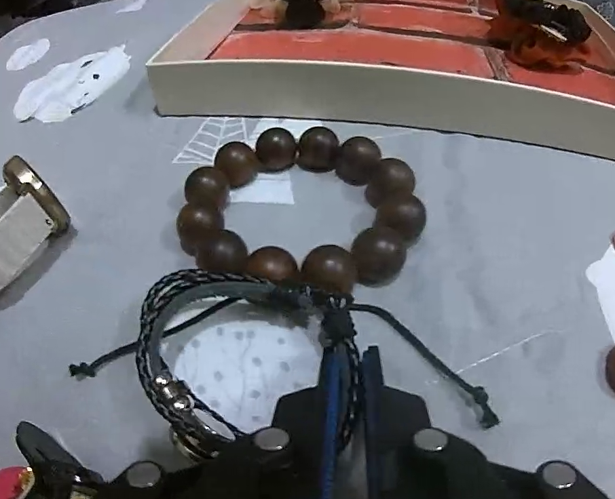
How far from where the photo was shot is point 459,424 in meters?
0.110

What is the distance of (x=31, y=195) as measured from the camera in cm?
14.1

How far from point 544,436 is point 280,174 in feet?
0.484

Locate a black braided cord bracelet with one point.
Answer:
(184, 341)

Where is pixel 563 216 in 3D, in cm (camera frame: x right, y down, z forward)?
(11.3, -1.5, 16.0)

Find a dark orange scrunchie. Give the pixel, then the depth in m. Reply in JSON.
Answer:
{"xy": [541, 26], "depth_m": 0.224}

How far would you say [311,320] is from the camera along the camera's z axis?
0.137m

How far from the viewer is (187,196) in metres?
0.163

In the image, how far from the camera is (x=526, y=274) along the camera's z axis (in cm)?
14.2

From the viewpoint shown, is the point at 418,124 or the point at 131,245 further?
the point at 418,124

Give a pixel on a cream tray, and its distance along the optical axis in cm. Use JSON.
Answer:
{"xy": [402, 97], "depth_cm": 19.0}

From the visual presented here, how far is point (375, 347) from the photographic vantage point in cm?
11.8

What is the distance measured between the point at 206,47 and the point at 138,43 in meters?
0.086

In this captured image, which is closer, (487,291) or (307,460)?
(307,460)

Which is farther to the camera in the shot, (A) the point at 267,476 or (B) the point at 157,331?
(B) the point at 157,331

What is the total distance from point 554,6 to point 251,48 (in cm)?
23.5

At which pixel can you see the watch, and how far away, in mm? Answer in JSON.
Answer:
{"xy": [8, 232], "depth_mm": 136}

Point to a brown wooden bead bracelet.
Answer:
[300, 205]

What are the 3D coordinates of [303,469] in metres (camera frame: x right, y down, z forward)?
(-0.001, 0.041, 0.070)

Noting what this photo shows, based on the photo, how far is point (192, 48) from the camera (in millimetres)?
245

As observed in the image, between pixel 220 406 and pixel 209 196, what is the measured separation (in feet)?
0.268

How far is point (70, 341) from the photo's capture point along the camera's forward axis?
0.135 m
